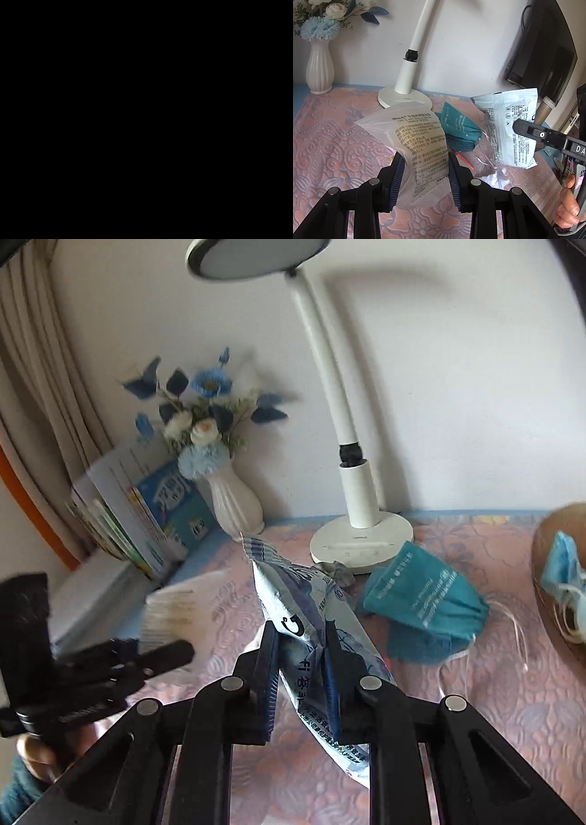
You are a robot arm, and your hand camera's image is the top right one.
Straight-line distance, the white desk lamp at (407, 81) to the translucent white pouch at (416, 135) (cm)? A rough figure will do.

~31 centimetres.

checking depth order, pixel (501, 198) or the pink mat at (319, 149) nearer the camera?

Pixel (501, 198).

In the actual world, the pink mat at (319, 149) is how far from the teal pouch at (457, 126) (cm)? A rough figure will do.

~31 centimetres.

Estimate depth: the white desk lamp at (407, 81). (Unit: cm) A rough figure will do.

~38 centimetres.

